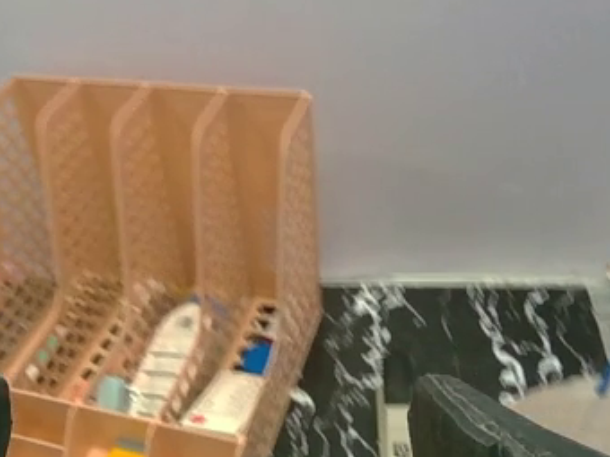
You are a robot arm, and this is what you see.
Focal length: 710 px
Query: what depth is the surface at (169, 101) at
A) 48.7 inches
B) 8.4 inches
C) 15.1 inches
D) 27.1 inches
Result: D
Query: i need the depth for the surface at (524, 366)
A) 13.9 inches
B) 29.1 inches
Result: B
Query: distance camera the surface at (553, 425)
A) 15.7 inches
B) 34.6 inches
Result: A
Query: Is the surface at (309, 158) more than 20 inches from where the picture was taken?
A) Yes
B) No
Result: A
Query: What is the distance between the camera and the surface at (339, 126)?
A) 14.3 inches
B) 134.3 inches
C) 63.7 inches
D) 30.2 inches
Result: D
Query: depth of the surface at (370, 61)
A) 15.8 inches
B) 4.9 inches
C) 28.5 inches
D) 8.8 inches
Result: C
